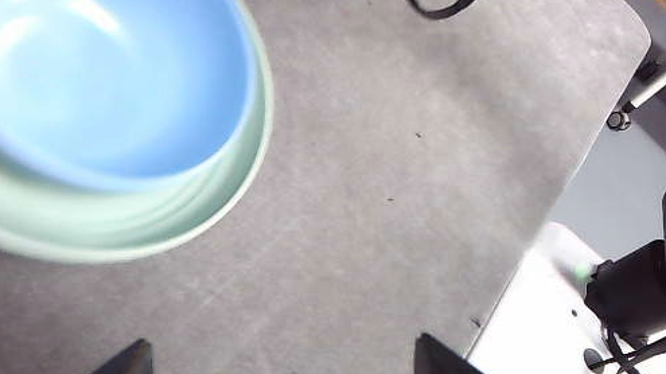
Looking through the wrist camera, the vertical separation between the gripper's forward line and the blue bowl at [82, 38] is 0.04 meters up.
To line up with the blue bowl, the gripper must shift left.
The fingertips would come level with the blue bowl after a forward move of 0.23 meters.
